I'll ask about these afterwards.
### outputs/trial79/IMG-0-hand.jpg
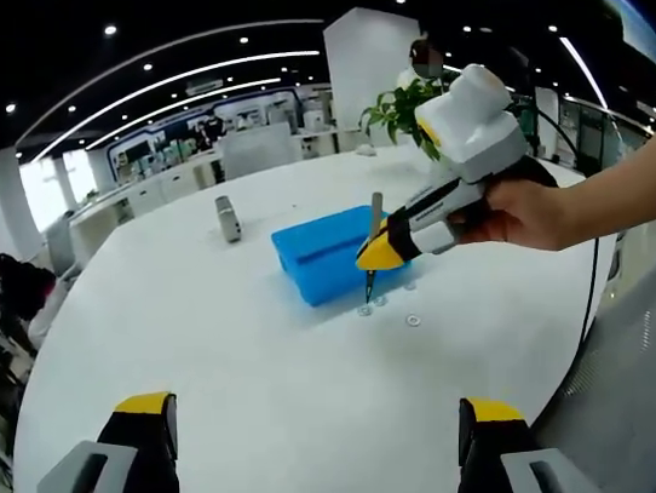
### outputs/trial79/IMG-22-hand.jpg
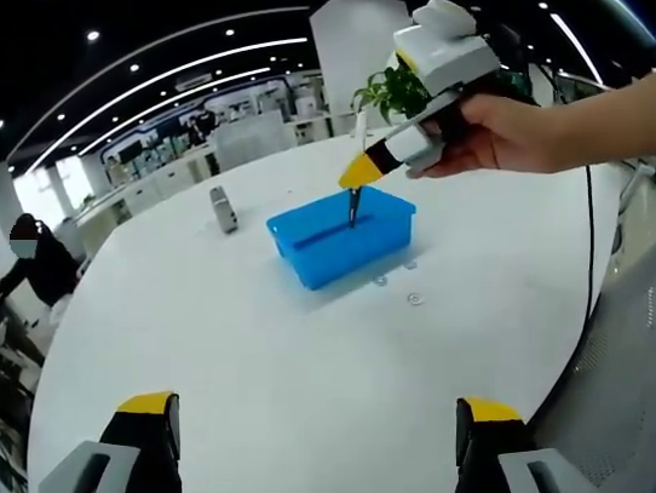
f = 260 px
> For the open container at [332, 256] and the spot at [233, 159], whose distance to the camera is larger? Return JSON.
{"result": "spot at [233, 159]"}
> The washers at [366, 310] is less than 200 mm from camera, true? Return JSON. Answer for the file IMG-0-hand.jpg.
{"result": false}
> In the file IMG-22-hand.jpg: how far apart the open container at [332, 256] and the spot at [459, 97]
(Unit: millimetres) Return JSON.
{"result_mm": 203}
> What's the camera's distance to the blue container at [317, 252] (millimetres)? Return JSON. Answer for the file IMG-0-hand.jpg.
{"result_mm": 391}
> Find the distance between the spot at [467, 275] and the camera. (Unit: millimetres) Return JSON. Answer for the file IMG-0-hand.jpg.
{"result_mm": 309}
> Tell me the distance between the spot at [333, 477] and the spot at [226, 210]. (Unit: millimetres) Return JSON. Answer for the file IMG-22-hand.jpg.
{"result_mm": 441}
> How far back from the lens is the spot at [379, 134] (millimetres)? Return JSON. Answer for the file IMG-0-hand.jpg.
{"result_mm": 2733}
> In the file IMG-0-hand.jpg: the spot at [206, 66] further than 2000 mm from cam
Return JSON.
{"result": true}
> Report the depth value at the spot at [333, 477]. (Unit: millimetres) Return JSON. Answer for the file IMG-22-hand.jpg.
{"result_mm": 124}
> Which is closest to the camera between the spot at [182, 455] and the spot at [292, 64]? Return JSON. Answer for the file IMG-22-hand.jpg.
{"result": "spot at [182, 455]"}
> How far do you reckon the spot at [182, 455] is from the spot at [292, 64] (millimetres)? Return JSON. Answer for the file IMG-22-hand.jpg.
{"result_mm": 5573}
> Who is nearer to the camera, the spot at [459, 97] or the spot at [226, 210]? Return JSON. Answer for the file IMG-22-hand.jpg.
{"result": "spot at [459, 97]"}
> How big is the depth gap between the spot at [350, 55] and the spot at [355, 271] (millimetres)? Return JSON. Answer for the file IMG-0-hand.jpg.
{"result_mm": 2387}
